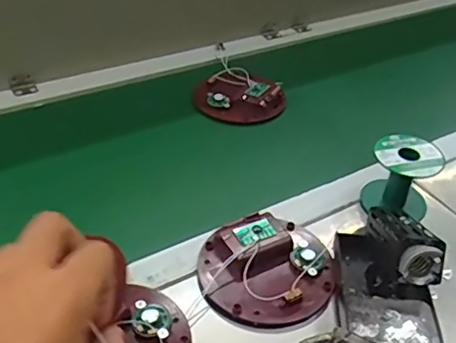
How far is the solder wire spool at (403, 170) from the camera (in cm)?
55.6
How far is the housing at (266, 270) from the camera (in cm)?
47.9
